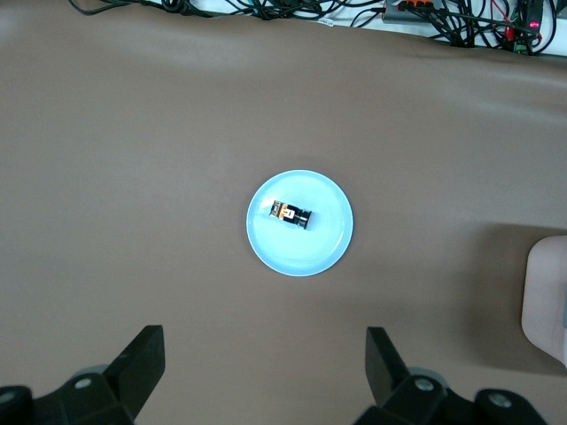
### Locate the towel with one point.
Can't see any towel

